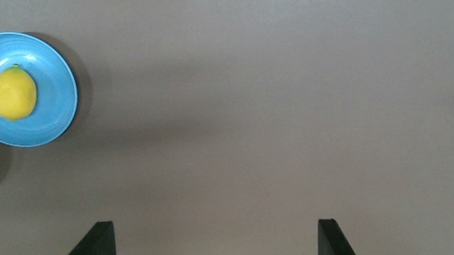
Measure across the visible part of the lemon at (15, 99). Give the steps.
True span ≈ 7.9 cm
Opposite edges: (1, 71), (24, 117)
Span in pixels = √((24 - 1)² + (117 - 71)²) = 51 px
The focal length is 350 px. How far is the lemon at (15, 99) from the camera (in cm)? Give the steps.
Distance = focal length × true span / span in pixels = 350 × 7.9 / 51 = 54.2 cm
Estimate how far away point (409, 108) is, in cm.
61.1
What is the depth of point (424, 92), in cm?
60.5
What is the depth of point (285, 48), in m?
0.59
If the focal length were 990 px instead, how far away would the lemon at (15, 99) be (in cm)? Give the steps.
Distance = focal length × true span / span in pixels = 990 × 7.9 / 51 = 153.4 cm
